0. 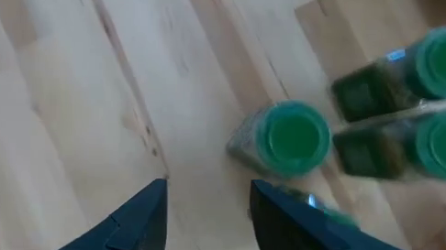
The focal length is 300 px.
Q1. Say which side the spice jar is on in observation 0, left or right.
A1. Right.

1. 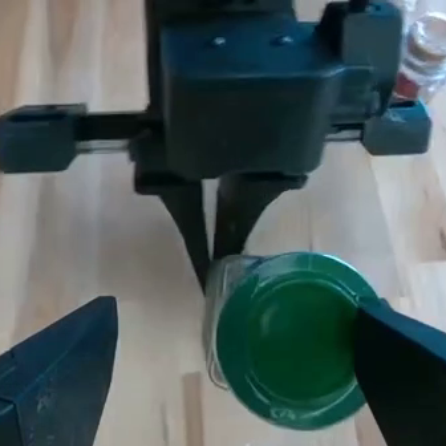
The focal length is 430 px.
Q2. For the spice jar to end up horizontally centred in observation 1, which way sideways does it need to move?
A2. Left.

